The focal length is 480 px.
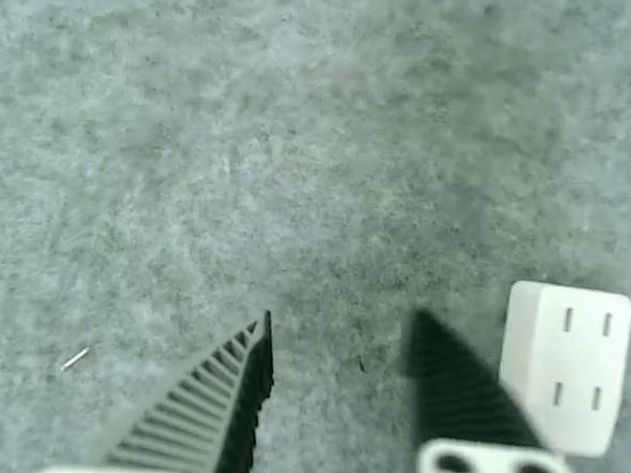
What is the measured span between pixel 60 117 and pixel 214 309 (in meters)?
0.066

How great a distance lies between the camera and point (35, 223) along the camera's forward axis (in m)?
0.129

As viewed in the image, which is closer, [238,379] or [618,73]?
[238,379]

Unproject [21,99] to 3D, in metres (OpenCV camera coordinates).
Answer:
(-0.079, -0.037, 0.130)

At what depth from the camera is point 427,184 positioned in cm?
14.0

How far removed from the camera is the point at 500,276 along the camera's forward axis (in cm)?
14.2

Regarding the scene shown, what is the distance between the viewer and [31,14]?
13.1cm

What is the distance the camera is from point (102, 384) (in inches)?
5.10

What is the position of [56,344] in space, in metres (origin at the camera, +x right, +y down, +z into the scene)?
(-0.069, 0.029, 0.129)

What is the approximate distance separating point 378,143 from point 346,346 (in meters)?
0.059

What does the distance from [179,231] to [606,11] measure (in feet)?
0.464

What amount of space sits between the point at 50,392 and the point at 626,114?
18.1 cm

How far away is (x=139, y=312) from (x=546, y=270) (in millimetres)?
117

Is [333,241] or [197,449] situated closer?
[197,449]

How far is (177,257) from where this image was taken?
13.2cm

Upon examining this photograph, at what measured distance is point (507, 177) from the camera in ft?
0.468

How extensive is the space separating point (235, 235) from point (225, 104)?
1.45 inches

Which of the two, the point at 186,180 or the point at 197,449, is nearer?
the point at 197,449

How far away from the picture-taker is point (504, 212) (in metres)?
0.142

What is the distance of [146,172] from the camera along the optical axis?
0.131 m

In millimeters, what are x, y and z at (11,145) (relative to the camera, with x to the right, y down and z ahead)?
(-81, -24, 129)
